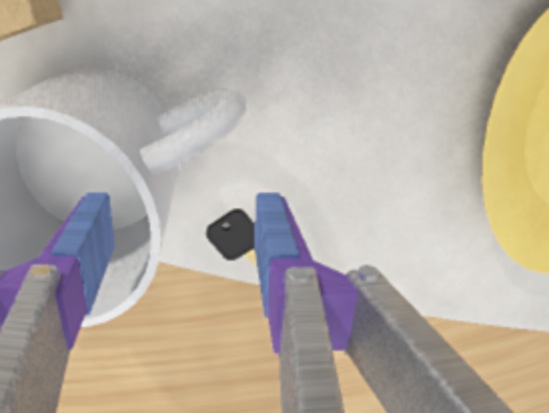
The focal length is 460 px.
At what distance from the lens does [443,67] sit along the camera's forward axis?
20.7 cm

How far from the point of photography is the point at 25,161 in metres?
0.201

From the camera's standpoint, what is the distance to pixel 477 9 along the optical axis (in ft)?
0.644

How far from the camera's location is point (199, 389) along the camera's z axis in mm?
282

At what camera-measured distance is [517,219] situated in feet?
0.773

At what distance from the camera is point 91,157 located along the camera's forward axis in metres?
0.204

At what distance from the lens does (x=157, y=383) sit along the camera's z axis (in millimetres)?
277

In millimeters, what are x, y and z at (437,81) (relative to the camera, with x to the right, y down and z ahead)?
(80, -59, 210)

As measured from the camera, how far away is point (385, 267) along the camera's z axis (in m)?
0.253
